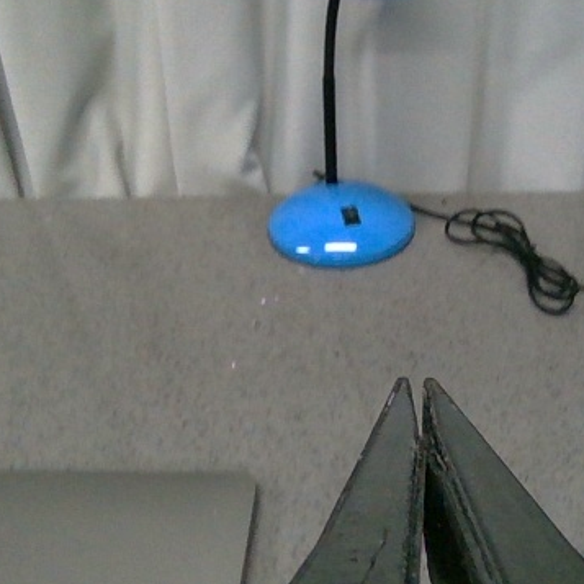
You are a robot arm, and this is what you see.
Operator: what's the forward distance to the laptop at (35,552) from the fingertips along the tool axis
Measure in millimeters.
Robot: Roughly 140 millimeters ahead of the tips.
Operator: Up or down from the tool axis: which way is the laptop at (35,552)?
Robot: The gripper should go down.
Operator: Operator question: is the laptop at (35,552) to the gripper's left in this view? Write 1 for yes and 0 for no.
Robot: 1
